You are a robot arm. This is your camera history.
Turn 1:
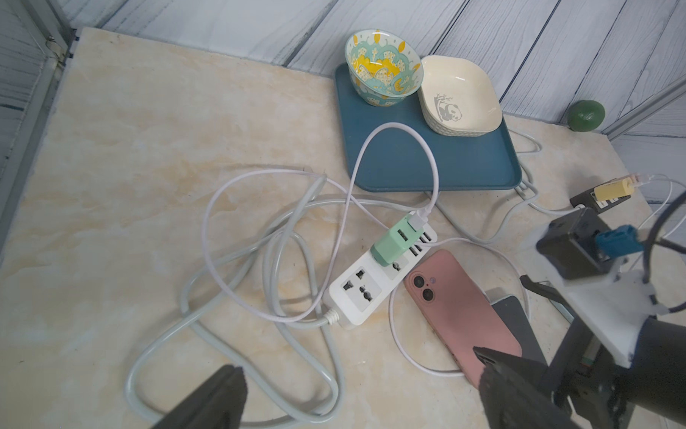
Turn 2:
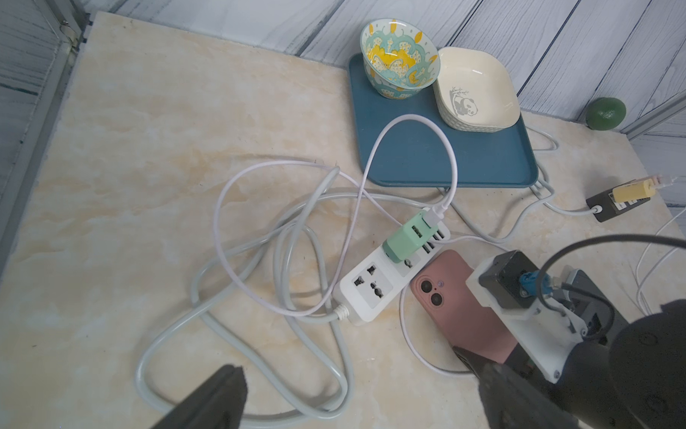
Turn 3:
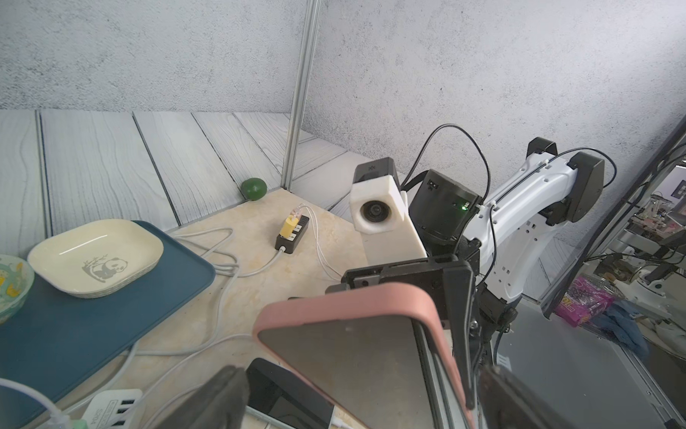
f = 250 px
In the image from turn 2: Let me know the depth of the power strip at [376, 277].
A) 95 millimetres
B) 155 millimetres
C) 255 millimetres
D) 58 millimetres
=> C) 255 millimetres
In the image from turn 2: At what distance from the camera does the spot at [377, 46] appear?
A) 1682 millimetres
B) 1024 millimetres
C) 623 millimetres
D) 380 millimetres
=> D) 380 millimetres
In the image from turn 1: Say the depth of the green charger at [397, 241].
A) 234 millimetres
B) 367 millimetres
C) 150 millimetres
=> A) 234 millimetres
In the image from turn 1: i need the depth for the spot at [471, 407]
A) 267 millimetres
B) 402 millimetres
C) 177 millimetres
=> A) 267 millimetres
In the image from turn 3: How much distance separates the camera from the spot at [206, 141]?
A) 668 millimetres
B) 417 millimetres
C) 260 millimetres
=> A) 668 millimetres
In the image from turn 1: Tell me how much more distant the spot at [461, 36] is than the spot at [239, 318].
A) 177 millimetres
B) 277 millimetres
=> A) 177 millimetres
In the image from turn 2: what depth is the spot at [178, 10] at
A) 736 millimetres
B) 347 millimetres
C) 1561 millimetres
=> B) 347 millimetres
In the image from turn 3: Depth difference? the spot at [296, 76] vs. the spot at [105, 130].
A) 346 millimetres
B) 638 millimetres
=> A) 346 millimetres
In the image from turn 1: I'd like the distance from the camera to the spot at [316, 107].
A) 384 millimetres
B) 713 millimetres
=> A) 384 millimetres
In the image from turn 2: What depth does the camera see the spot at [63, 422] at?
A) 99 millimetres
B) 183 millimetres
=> B) 183 millimetres
